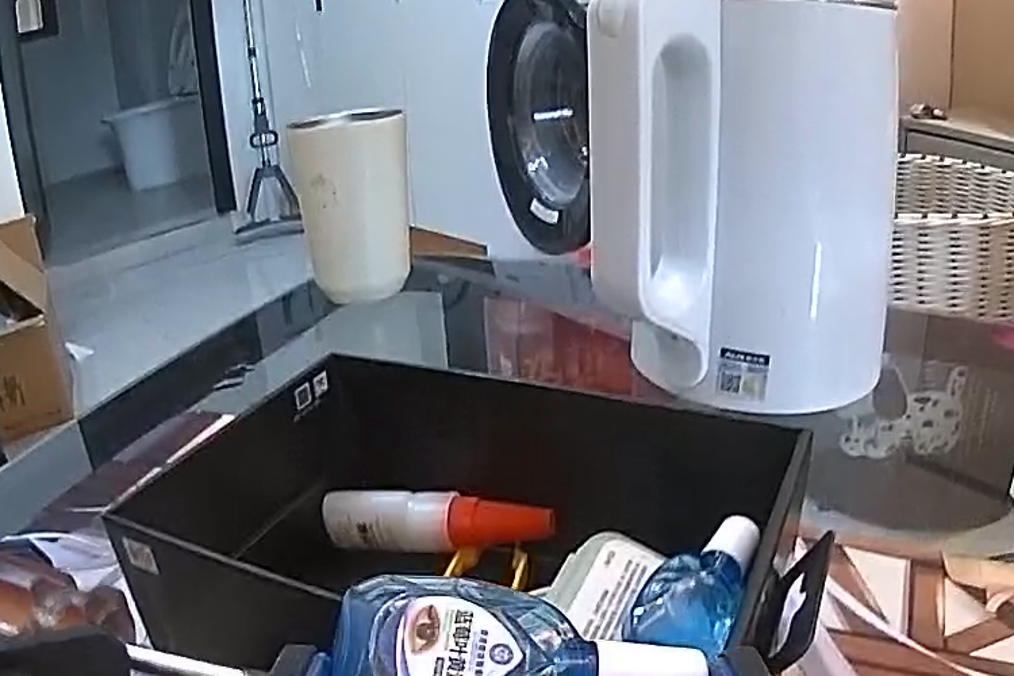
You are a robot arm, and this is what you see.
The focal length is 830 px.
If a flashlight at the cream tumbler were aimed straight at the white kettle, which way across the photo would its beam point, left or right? Right.
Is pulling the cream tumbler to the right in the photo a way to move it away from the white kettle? No.
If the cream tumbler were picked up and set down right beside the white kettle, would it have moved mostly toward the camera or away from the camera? Toward the camera.
